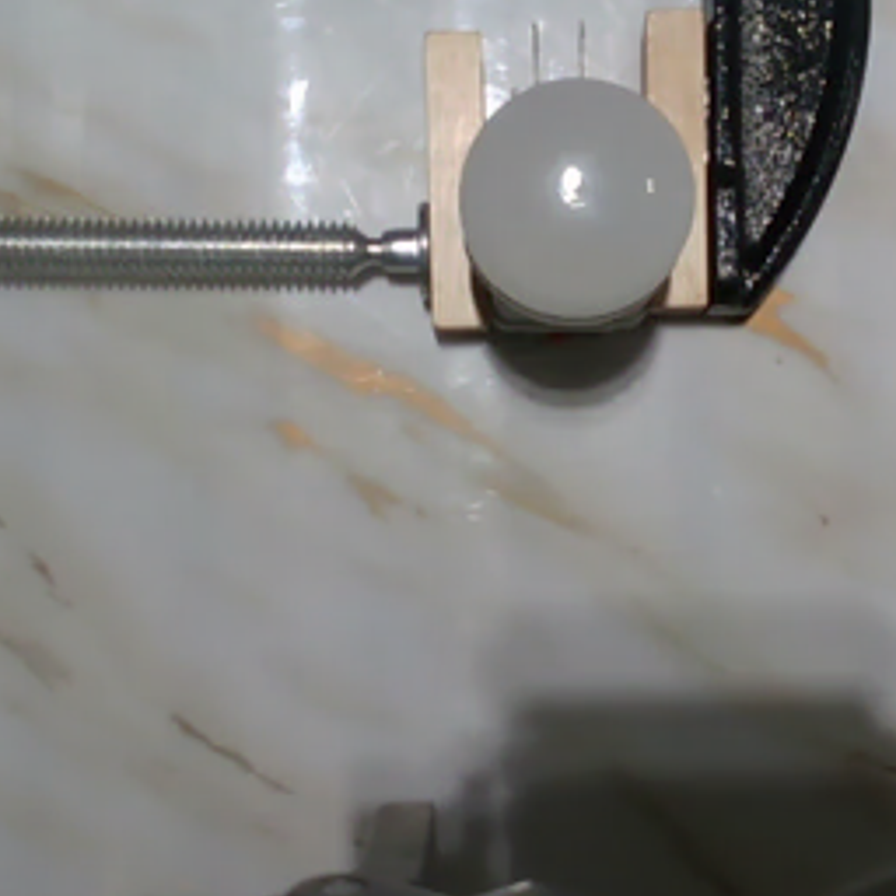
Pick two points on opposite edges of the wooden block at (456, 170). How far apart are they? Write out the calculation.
Physical size ≈ 7.6 cm
Opposite edges: (456, 33), (456, 330)
Size in pixels = 330 − 33 = 297 px
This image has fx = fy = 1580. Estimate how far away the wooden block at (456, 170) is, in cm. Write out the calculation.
Distance from the camera = focal length × physical size ÷ size in pixels = 1580 × 7.6 ÷ 297 = 40.4 cm
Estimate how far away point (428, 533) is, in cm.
42.6
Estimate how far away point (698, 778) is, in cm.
42.7
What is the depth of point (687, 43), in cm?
40.3
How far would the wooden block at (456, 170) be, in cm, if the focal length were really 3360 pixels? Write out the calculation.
Distance from the camera = focal length × physical size ÷ size in pixels = 3360 × 7.6 ÷ 297 = 86.0 cm
